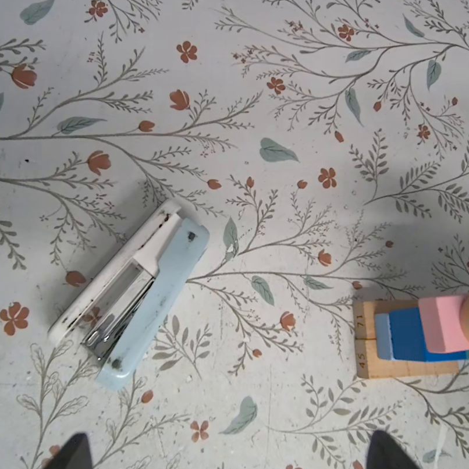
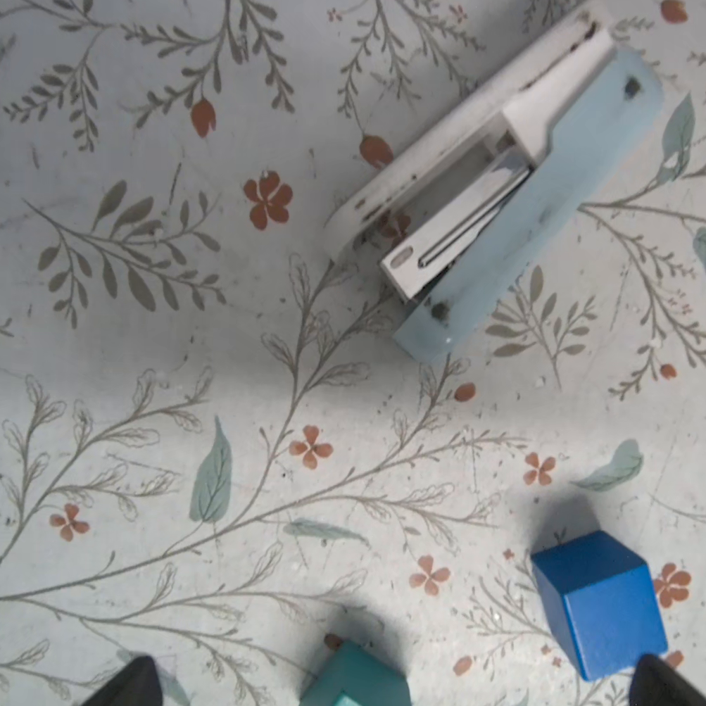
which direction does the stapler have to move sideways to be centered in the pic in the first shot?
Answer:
right
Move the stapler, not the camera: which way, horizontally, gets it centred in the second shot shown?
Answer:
left
